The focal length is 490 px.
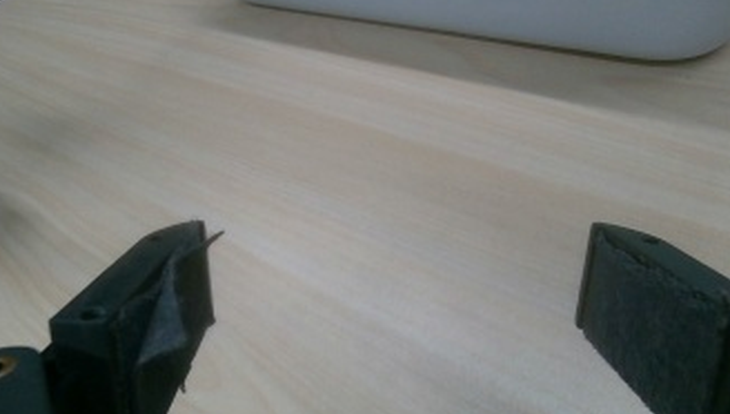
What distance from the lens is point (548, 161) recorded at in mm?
195

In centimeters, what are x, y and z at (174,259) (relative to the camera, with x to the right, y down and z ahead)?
(-3.1, 0.9, 7.9)

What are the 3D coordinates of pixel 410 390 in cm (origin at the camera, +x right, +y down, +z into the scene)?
(1.4, 5.8, 15.2)

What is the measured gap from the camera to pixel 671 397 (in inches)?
2.99

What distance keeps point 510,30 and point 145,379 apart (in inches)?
9.06

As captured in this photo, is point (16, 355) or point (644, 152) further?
point (644, 152)

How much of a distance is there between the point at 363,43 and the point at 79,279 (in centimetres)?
18.3

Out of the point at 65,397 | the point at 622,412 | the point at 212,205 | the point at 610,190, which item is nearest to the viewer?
the point at 65,397

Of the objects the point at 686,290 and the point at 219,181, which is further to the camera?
the point at 219,181

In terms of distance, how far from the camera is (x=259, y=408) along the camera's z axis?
0.514 ft

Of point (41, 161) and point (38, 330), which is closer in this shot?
point (38, 330)

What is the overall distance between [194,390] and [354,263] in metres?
0.072

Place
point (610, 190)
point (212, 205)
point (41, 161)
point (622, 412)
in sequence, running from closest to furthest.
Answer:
1. point (622, 412)
2. point (610, 190)
3. point (212, 205)
4. point (41, 161)

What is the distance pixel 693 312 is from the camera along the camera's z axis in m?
0.070

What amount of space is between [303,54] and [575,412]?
21.6 centimetres

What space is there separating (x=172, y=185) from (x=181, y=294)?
161mm

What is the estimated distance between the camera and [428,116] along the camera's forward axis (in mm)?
222

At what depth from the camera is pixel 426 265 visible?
0.581 ft

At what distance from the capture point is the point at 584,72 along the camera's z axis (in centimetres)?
22.2

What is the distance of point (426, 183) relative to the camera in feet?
0.656

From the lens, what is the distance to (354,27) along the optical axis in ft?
0.906

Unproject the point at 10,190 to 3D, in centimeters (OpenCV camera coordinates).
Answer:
(-18.8, -0.9, 24.8)

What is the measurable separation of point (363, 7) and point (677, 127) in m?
0.169
